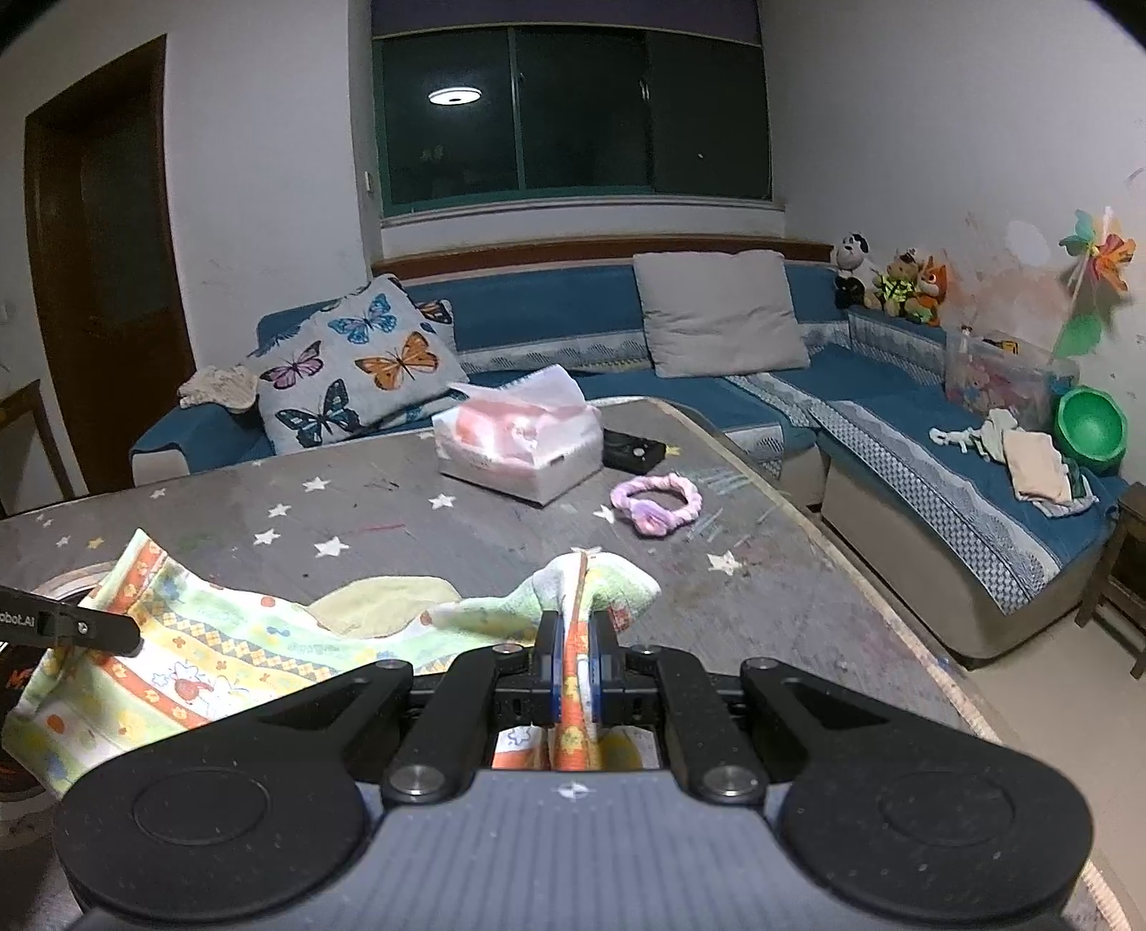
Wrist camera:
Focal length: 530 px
1. Before I do anything, I need to know how wide the pink tissue pack is.
1. 194 millimeters 2. 95 millimeters
2. 95 millimeters
2. how long is the pink tissue pack
1. 73 millimeters 2. 297 millimeters 3. 147 millimeters 4. 597 millimeters
3. 147 millimeters
3. How much is the distance from the small black box near (634,452) to the blue sofa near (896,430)?
1. 761 millimeters 2. 2598 millimeters 3. 1146 millimeters 4. 1725 millimeters
3. 1146 millimeters
